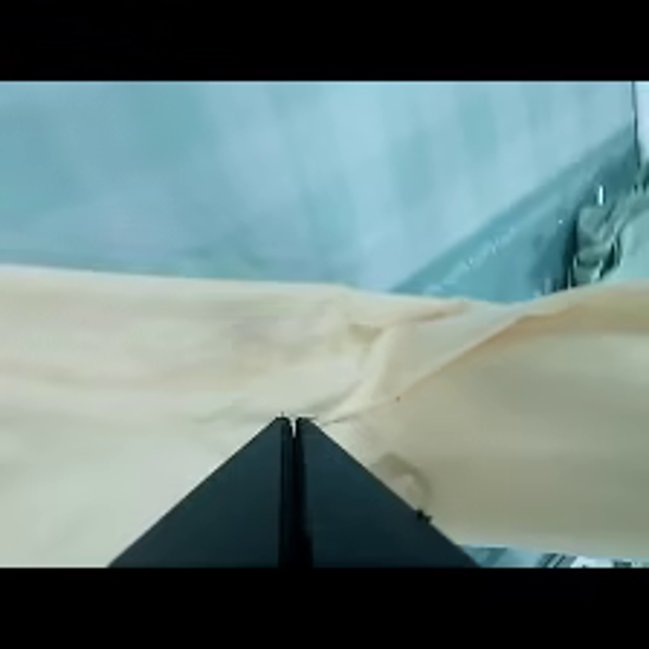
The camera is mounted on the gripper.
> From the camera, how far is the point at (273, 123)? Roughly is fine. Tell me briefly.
It's roughly 36 cm from the lens.
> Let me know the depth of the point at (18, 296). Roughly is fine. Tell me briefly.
28 cm.
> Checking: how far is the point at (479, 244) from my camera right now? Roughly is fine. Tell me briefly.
It's 50 cm away.
